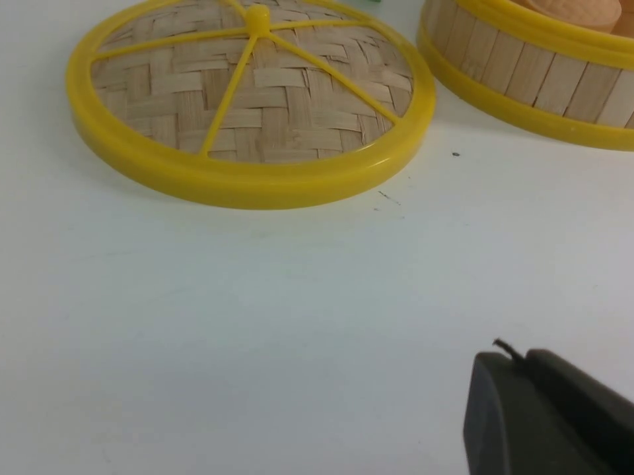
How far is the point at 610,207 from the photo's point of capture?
345mm

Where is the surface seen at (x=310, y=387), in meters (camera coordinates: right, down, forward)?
(-0.003, 0.059, 0.235)

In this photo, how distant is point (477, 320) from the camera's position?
0.27m

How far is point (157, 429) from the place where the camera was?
0.21 metres

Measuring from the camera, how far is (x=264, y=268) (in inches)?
10.90

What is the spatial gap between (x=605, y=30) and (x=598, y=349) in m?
0.20

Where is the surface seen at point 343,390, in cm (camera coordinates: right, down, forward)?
(1.1, 6.1, 23.6)

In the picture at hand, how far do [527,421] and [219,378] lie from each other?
158mm

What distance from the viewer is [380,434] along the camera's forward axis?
8.87 inches

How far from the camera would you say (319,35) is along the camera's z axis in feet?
1.23

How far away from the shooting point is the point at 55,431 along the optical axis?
0.682ft

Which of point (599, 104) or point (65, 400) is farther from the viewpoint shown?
point (599, 104)

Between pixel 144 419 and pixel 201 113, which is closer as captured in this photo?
pixel 144 419

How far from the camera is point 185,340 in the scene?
24.2cm

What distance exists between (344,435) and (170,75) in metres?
0.22

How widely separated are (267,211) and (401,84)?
0.420 ft

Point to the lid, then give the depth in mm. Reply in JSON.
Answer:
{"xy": [254, 105], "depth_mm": 322}

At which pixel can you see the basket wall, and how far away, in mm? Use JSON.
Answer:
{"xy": [558, 78], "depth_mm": 365}

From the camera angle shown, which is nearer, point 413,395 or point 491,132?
point 413,395
